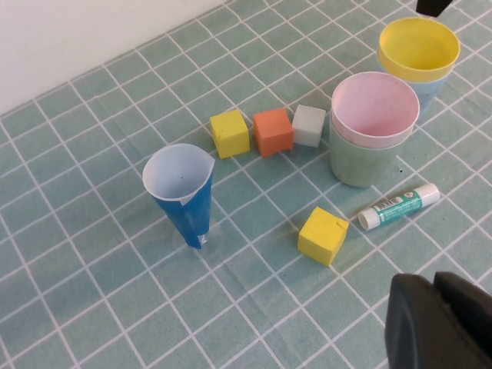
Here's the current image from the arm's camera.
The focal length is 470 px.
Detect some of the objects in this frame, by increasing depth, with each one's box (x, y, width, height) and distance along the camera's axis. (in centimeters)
blue cup: [142, 144, 72, 105]; 40.8 cm
yellow cube: [298, 208, 51, 58]; 43.0 cm
glue stick: [357, 184, 83, 47]; 46.3 cm
blue cup: [378, 60, 72, 57]; 46.5 cm
yellow and blue cup: [377, 17, 83, 99]; 47.8 cm
orange cube: [254, 108, 40, 50]; 49.7 cm
yellow cube: [211, 110, 39, 49]; 49.8 cm

